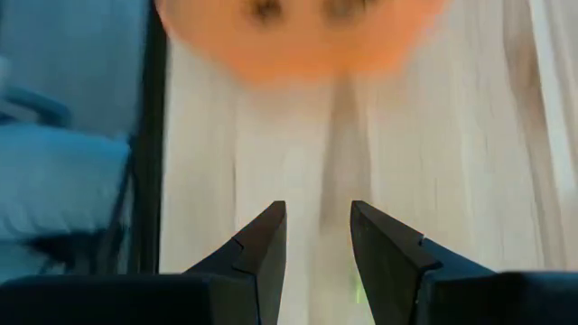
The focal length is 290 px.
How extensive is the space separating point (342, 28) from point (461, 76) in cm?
7.6

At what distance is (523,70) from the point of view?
0.162m

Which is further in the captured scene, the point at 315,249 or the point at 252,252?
the point at 315,249

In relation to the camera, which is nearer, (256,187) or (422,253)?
(422,253)

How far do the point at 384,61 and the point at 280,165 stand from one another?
0.292 feet

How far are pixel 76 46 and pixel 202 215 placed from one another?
0.553 feet

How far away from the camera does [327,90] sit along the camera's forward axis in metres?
0.180

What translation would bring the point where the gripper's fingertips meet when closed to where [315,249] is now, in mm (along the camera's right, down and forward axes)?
(1, 32, 60)

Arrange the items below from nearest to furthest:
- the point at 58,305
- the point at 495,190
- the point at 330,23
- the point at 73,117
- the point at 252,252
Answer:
1. the point at 58,305
2. the point at 252,252
3. the point at 495,190
4. the point at 330,23
5. the point at 73,117

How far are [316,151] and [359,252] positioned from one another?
91 mm

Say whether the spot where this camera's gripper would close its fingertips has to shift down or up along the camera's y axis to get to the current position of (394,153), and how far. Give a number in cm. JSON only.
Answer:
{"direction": "up", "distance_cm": 2.3}

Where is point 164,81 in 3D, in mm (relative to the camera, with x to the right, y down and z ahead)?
(-91, -56, 203)

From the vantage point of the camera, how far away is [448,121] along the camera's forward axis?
16.5 cm

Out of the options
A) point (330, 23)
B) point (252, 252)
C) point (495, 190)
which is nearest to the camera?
point (252, 252)

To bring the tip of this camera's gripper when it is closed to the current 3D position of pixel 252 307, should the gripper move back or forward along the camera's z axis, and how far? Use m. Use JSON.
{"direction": "back", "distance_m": 0.055}

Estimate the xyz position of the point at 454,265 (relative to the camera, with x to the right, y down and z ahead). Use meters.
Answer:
(0.033, 0.022, 0.061)

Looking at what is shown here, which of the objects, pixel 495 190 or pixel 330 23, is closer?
pixel 495 190

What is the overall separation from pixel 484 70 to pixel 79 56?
0.279m

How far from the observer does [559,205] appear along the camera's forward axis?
0.150 metres

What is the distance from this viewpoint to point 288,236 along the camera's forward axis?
0.568ft

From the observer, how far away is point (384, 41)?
0.583 ft

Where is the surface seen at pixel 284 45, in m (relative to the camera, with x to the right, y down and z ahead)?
(-0.007, -0.076, 0.189)

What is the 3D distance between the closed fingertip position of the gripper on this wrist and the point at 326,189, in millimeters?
64

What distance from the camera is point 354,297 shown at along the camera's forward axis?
0.162 metres

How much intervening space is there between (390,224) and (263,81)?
13.5 centimetres

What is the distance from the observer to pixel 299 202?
175mm

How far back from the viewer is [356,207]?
0.099 m
